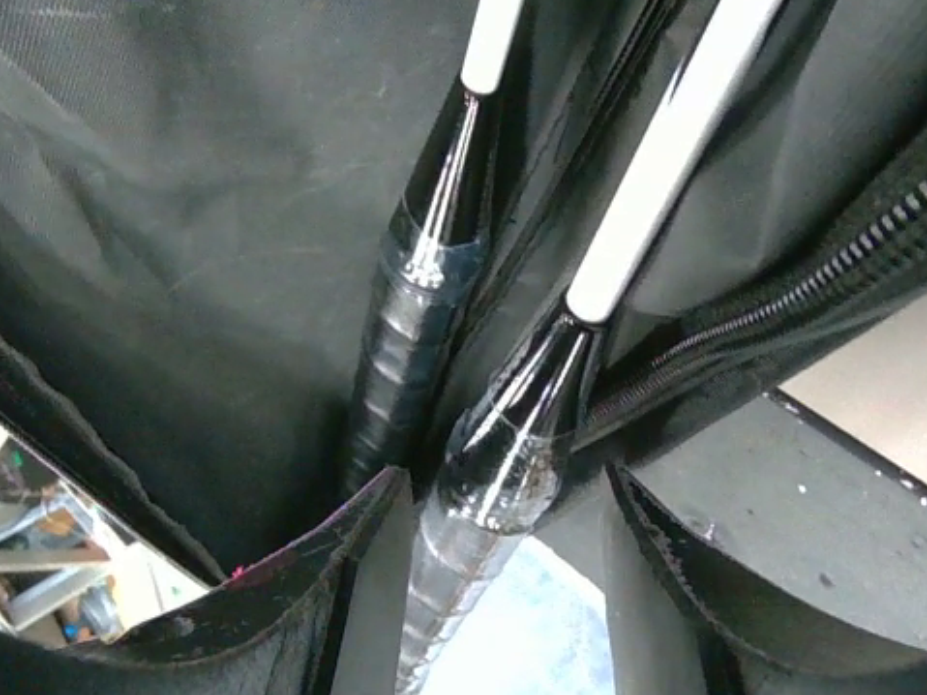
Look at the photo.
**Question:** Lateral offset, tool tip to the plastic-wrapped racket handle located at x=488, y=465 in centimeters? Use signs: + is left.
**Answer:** 0.3

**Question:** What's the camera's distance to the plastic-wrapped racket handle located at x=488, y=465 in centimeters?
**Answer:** 14.2

